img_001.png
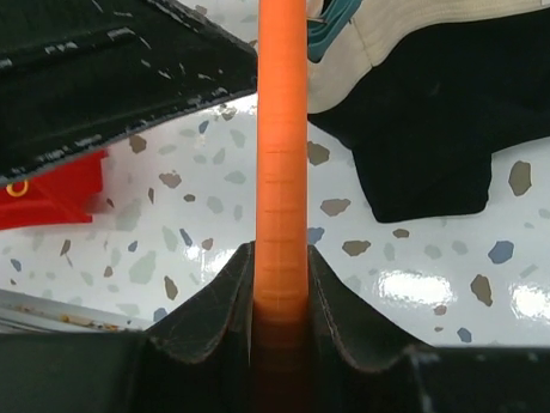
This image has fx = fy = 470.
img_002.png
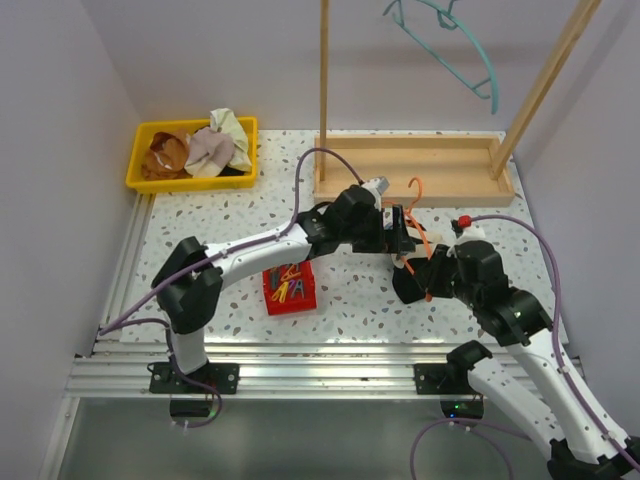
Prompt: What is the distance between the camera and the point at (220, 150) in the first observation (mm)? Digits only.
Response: 354

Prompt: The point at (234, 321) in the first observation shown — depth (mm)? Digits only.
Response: 88

